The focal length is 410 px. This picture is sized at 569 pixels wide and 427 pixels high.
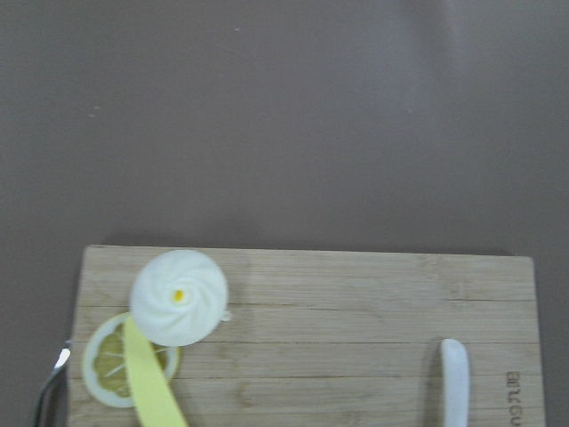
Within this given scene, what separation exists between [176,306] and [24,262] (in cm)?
12.5

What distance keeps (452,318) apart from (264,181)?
0.570ft

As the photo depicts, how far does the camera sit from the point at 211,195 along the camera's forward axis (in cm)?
31.2

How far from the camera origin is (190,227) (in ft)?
1.00

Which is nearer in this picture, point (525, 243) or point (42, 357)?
point (42, 357)

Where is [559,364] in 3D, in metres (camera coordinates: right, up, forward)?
(0.213, -0.115, 0.319)

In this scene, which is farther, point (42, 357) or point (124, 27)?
point (124, 27)

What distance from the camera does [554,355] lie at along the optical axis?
320 millimetres

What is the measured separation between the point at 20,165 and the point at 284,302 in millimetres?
213

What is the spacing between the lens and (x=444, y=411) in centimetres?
28.7

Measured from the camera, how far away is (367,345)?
0.29 m

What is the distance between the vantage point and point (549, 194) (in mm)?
350

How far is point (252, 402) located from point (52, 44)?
306 mm

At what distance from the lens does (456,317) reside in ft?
1.00

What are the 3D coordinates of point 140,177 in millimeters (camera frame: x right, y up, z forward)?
(-108, 29, 307)

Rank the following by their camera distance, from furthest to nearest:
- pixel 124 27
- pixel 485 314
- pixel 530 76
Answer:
pixel 530 76 → pixel 124 27 → pixel 485 314

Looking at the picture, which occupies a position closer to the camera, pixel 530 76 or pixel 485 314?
pixel 485 314

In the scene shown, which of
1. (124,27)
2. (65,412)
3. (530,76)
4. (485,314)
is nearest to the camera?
(65,412)

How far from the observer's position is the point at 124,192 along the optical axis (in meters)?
0.30

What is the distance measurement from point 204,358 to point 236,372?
23 mm

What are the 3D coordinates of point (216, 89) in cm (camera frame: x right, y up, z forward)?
(-5.5, 10.1, 33.1)

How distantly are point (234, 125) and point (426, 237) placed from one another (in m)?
0.17

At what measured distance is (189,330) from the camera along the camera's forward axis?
0.808ft
